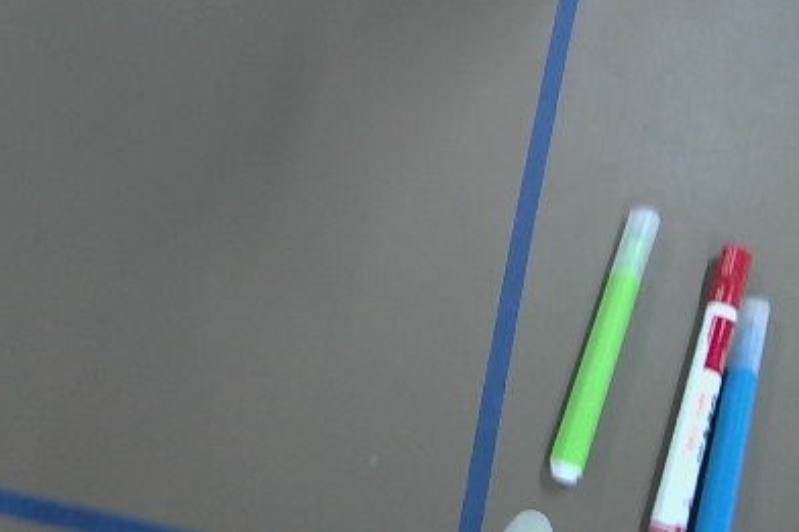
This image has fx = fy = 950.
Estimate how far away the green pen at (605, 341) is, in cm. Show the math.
Real size ≈ 14.2 cm
Edges: (561, 481), (648, 208)
Apparent size = sqrt((648 - 561)^2 + (481 - 208)^2) = 287 px
Depth = focal length * real size / apparent size = 950 * 14.2 / 287 = 47.0 cm
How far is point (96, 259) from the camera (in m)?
0.430
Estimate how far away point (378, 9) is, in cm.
48.3
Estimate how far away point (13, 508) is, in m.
0.398
